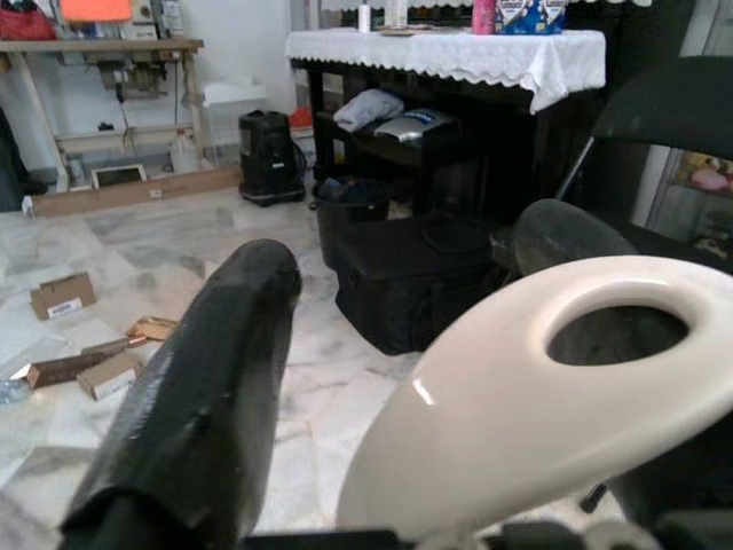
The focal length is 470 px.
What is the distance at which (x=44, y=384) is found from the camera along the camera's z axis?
3.645 ft

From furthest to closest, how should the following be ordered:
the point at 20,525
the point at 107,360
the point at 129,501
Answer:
the point at 107,360 > the point at 20,525 > the point at 129,501

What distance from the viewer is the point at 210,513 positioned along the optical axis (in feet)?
0.22

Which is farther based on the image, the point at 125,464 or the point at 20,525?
the point at 20,525

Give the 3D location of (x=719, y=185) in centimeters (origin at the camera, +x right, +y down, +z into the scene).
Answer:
(91.9, -21.5, 119.5)

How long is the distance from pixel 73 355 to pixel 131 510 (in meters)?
1.32

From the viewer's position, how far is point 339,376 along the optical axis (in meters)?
1.15

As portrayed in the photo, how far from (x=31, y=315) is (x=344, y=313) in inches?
37.03

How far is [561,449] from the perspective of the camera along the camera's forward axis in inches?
3.15

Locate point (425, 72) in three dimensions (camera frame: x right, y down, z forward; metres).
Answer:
(0.191, -0.621, 1.471)

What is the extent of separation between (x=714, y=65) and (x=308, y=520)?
113.0 centimetres

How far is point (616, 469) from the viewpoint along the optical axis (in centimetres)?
7.7

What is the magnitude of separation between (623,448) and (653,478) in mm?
22

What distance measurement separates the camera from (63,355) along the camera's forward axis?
1.22 meters

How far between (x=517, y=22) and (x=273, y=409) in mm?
1381

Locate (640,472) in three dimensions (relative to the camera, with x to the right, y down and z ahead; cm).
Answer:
(5.5, 4.1, 9.2)

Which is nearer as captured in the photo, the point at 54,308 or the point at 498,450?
the point at 498,450

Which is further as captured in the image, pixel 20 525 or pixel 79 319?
pixel 79 319

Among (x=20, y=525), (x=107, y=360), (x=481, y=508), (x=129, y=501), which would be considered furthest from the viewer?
(x=107, y=360)

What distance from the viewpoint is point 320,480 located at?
0.90 m

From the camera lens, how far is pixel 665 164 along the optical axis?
1.28m

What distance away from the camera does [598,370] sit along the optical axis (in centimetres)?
8.7

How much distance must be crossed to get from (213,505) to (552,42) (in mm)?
1271
